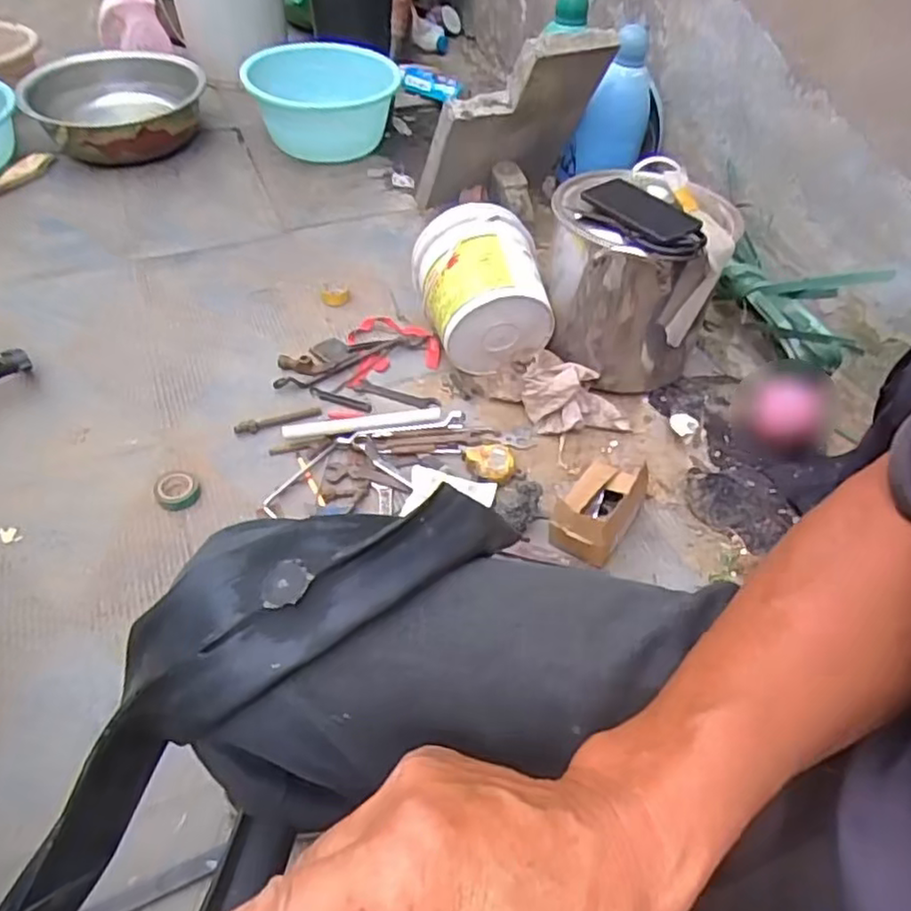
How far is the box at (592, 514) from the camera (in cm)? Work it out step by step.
Edges: (645, 465), (586, 564)
Real size ≈ 15.5 cm
Size in pixels = √((645 − 586)² + (564 − 465)²) = 115 px
Focal length ≈ 670 px
Depth = focal length × real size ÷ size in pixels = 670 × 15.5 ÷ 115 = 90.3 cm
